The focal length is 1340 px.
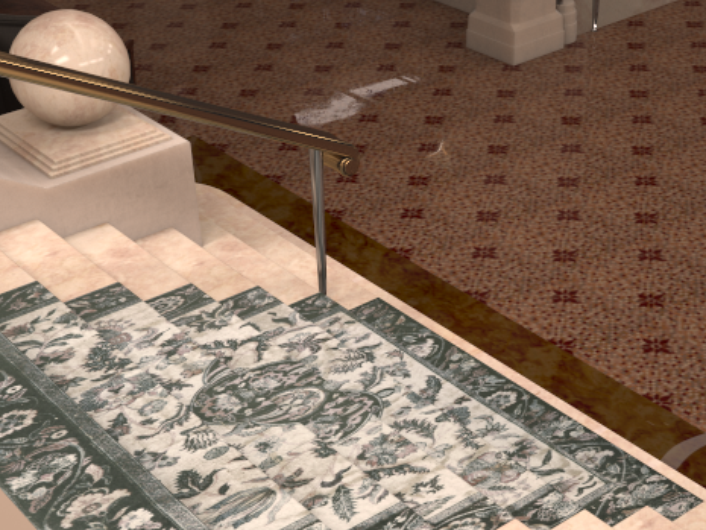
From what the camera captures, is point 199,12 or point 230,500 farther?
point 199,12

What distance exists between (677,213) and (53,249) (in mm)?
3162

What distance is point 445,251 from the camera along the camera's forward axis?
21.1ft

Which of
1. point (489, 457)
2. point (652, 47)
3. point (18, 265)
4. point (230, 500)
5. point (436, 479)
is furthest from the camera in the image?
point (652, 47)

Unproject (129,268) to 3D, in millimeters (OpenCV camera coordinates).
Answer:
(-874, 14, 5260)

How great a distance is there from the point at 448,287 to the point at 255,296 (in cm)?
120

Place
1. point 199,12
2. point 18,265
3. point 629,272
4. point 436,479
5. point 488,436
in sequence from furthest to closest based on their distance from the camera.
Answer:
point 199,12 > point 629,272 > point 18,265 > point 488,436 > point 436,479

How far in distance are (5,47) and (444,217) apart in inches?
97.9

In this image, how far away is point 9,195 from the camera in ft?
17.3

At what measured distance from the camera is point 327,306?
548 centimetres

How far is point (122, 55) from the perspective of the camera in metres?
5.63

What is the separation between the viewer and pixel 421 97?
8069mm

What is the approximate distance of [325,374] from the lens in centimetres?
479

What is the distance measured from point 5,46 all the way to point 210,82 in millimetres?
1602

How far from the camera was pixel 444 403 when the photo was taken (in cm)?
486

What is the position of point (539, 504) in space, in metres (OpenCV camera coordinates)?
(0.58, 0.75, 4.12)

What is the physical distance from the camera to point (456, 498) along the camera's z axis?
3962 millimetres

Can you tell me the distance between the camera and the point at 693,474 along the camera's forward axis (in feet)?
16.1

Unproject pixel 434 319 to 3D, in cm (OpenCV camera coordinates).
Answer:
(36, 24, 592)

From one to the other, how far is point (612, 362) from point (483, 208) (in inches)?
58.2

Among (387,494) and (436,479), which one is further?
(436,479)

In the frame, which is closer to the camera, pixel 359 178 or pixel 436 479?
pixel 436 479

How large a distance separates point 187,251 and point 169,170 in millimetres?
359
